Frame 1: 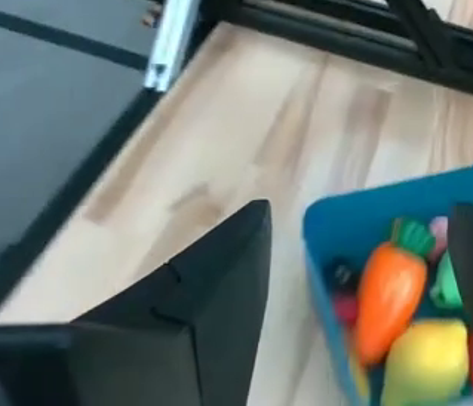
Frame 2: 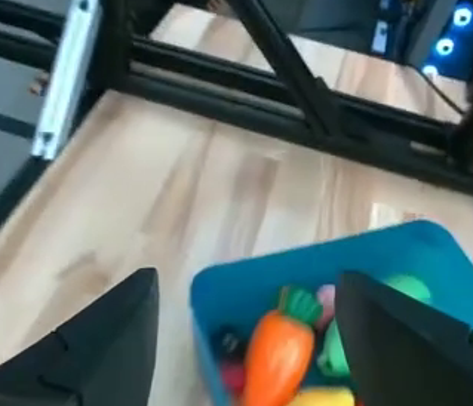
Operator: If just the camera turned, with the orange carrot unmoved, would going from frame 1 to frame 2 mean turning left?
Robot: No
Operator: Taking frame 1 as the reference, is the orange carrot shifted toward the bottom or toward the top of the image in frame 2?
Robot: Toward the bottom
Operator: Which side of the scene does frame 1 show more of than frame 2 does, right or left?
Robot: Left
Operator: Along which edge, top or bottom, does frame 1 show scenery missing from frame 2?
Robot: Bottom
